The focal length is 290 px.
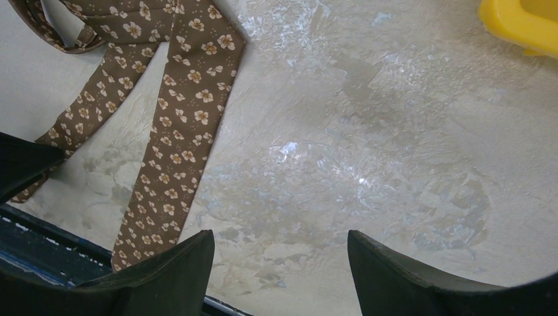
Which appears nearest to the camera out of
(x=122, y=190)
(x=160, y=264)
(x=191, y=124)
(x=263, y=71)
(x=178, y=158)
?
(x=160, y=264)

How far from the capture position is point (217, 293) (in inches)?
12.87

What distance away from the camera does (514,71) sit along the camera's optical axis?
19.2cm

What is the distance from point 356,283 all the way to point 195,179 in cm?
19.5

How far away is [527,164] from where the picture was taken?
8.25 inches

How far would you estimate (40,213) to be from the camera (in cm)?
34.8

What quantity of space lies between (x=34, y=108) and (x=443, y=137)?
0.39 metres

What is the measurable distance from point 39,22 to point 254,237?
0.27m

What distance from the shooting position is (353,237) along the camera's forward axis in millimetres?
136

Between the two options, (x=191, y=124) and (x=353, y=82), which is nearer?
(x=353, y=82)

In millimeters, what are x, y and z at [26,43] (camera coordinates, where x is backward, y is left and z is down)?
(-269, 245, -113)

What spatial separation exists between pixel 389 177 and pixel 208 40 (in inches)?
7.06

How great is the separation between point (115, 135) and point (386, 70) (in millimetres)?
258

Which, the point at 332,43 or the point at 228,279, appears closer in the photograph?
the point at 332,43

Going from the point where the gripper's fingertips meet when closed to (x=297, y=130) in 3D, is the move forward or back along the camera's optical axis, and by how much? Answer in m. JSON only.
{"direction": "forward", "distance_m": 0.093}

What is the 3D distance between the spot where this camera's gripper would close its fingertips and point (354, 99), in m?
0.13

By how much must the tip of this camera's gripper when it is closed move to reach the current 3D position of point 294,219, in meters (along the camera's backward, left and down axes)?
(-0.124, -0.012, 0.019)

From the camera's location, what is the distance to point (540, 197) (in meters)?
0.21

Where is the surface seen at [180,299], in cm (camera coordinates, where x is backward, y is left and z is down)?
(-10.0, 3.6, 4.8)

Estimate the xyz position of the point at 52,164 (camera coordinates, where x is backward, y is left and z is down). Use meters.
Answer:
(-0.286, 0.235, 0.003)

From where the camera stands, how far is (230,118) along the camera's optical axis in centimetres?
25.0

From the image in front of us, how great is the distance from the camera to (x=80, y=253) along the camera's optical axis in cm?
35.5

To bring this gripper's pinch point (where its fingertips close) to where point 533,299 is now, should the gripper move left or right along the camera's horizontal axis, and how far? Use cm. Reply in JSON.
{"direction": "right", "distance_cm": 3.8}

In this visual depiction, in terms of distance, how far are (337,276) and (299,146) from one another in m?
0.14

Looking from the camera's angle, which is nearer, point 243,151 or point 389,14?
point 389,14

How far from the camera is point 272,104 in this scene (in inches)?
9.32

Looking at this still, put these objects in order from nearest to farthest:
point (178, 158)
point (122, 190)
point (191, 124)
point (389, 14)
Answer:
point (389, 14) < point (191, 124) < point (178, 158) < point (122, 190)
